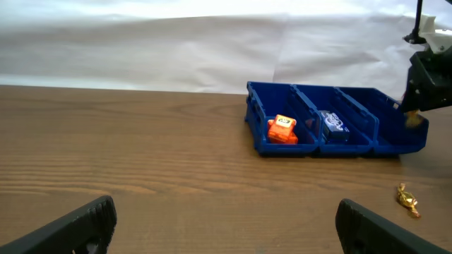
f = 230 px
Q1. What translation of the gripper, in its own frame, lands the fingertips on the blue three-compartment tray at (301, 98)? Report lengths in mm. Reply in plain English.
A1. Measured from the fingertips in the gripper's frame, the blue three-compartment tray at (301, 98) lies 130 millimetres to the right, 70 millimetres down and 349 millimetres forward.

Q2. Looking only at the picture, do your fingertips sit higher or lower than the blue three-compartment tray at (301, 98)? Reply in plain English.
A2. The fingertips are lower in the picture.

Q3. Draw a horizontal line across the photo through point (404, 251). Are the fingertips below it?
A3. No.

